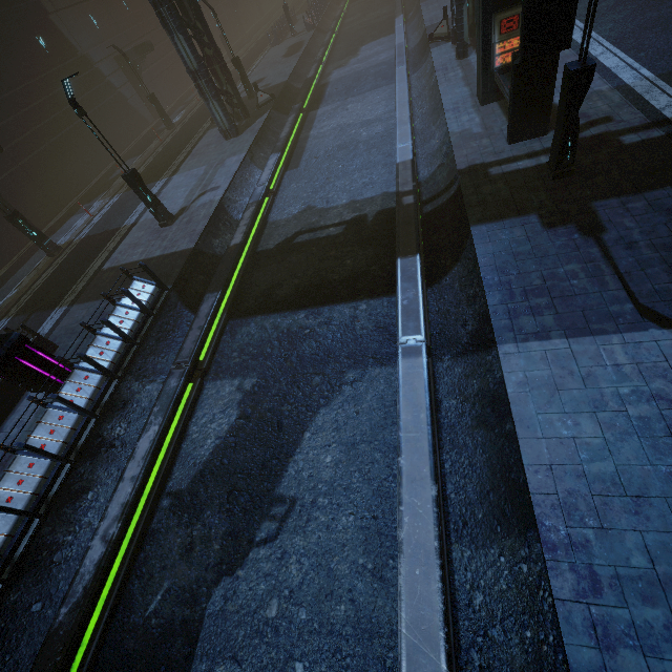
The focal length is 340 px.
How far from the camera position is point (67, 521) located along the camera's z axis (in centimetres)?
787

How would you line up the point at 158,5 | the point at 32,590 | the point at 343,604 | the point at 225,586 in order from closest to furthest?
1. the point at 343,604
2. the point at 225,586
3. the point at 32,590
4. the point at 158,5

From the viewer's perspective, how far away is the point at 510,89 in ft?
31.8

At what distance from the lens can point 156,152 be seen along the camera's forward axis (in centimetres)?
2414

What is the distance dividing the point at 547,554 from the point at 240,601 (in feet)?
17.6

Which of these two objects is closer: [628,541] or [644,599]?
[644,599]

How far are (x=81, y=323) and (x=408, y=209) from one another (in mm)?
10543

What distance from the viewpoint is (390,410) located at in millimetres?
7695

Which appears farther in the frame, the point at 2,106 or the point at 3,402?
the point at 2,106

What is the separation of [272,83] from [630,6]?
21.5m

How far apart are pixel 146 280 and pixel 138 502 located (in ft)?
23.5

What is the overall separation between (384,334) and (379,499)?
13.4 ft

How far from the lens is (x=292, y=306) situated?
11.0 m

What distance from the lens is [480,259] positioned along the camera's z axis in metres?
8.12

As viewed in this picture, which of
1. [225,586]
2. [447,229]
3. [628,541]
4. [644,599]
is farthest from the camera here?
[447,229]

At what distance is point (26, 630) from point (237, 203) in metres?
15.4

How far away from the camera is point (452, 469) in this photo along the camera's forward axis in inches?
254

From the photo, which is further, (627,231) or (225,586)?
(627,231)

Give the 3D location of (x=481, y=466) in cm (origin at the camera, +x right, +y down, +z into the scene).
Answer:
(264, 237, 610)

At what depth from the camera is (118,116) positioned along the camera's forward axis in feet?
92.2

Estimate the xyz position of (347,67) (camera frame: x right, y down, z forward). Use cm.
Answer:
(85, -2062, 2583)

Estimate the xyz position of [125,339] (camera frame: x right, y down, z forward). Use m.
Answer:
(-6.41, 0.11, 10.23)

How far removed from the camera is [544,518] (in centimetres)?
477
